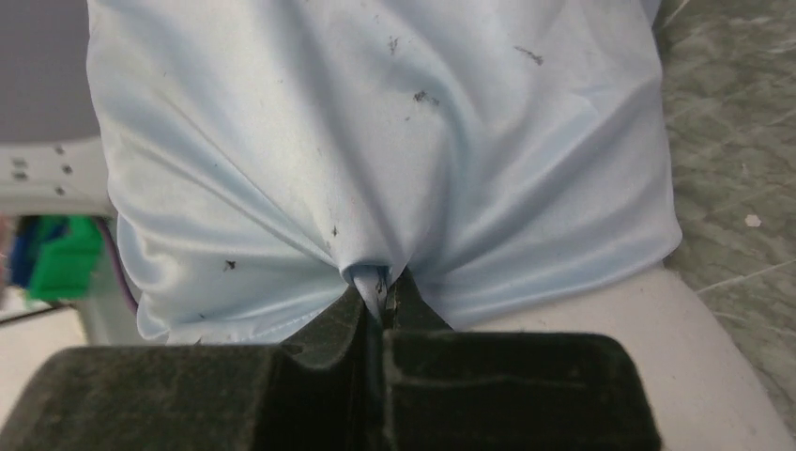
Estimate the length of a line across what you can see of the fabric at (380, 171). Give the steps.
True size ≈ 23.3 cm
Edges: (110, 171), (669, 171)
Size in pixels = 669 − 110 = 559 px
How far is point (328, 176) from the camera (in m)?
0.12
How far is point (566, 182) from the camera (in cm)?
14.9
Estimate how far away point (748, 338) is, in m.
0.23
